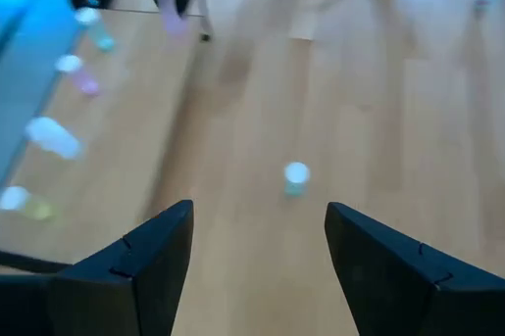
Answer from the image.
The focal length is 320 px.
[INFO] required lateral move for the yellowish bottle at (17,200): left
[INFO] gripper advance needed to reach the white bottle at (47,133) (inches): 10
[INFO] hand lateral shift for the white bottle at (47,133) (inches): 9 left
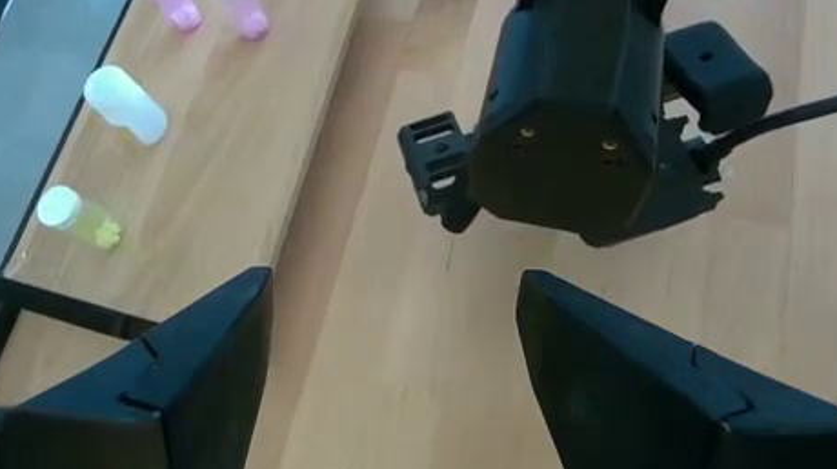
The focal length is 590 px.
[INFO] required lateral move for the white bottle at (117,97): left
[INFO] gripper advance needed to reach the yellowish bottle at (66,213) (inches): 10
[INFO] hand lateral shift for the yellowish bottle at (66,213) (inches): 7 left
